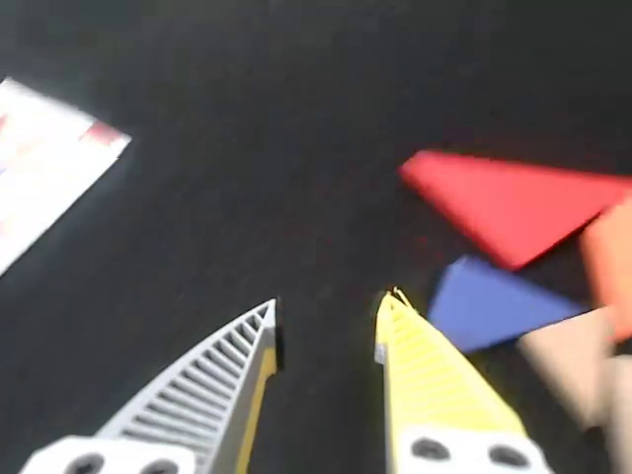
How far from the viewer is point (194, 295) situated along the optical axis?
184 millimetres

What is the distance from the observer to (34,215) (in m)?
0.207

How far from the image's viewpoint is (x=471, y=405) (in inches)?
3.46

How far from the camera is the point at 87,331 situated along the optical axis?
0.591 feet

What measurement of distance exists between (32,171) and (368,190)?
0.162 meters

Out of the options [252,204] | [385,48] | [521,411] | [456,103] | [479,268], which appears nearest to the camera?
[521,411]

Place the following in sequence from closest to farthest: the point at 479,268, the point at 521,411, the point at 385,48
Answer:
1. the point at 521,411
2. the point at 479,268
3. the point at 385,48

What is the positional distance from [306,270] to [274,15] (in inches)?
6.71

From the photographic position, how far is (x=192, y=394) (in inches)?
3.58

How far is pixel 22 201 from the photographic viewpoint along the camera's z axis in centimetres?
21.1

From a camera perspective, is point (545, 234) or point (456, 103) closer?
point (545, 234)

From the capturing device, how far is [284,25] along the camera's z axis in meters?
0.266

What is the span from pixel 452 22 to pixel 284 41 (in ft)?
0.322

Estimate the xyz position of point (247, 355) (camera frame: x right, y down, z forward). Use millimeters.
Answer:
(-14, 30, 108)

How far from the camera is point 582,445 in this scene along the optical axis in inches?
5.97

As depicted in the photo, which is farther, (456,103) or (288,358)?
(456,103)

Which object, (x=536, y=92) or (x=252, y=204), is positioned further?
(x=536, y=92)

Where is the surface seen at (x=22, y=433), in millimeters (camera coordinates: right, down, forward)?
(-104, 74, 164)

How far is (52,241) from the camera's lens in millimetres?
200

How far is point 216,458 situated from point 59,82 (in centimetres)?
24.2

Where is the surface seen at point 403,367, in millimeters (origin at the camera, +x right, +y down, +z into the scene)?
(23, 32, 104)

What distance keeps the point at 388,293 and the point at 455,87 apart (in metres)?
0.122

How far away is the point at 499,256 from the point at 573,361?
4.5cm
